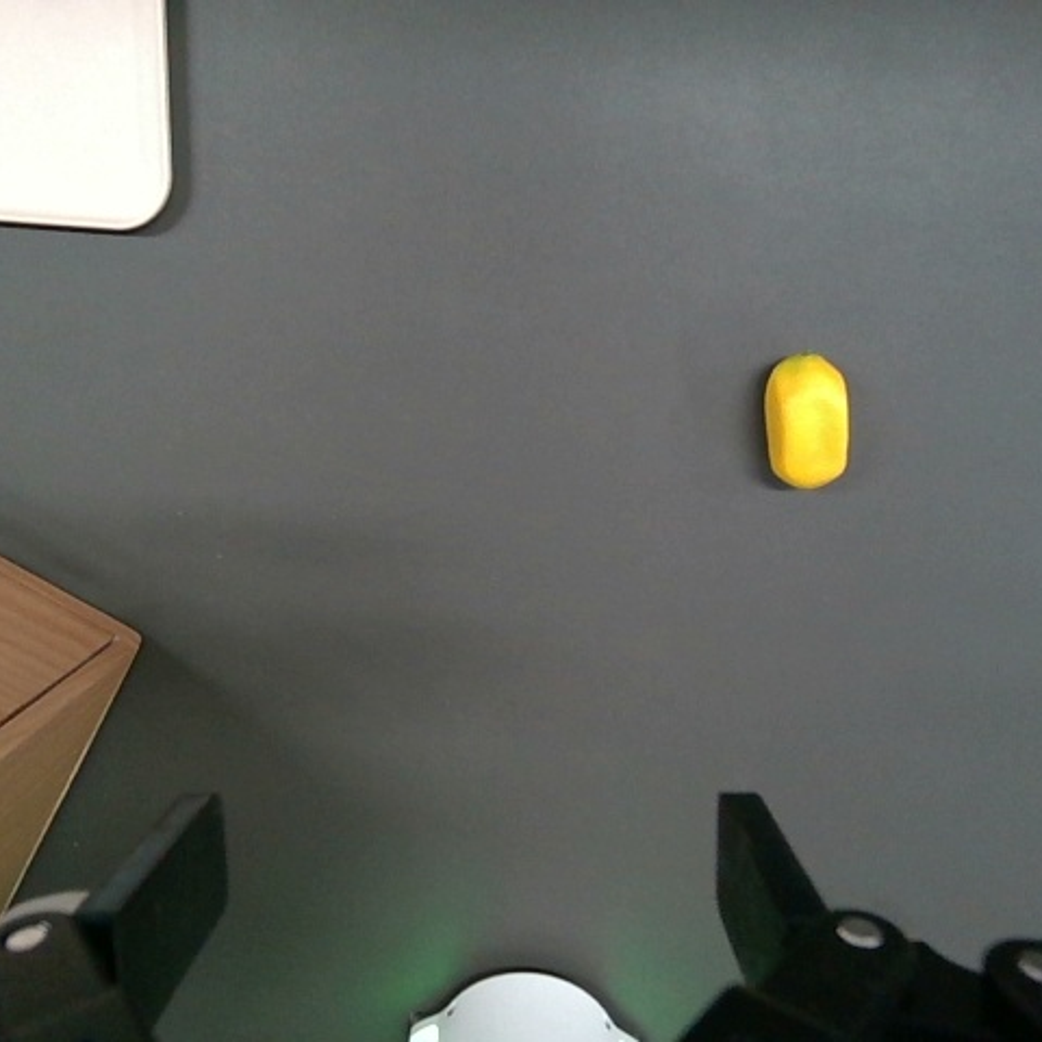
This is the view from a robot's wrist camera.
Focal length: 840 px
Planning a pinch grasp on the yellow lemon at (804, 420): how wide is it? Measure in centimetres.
4.8 cm
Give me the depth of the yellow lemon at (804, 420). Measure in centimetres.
49.1 cm
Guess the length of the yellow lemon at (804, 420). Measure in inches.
3.2 in
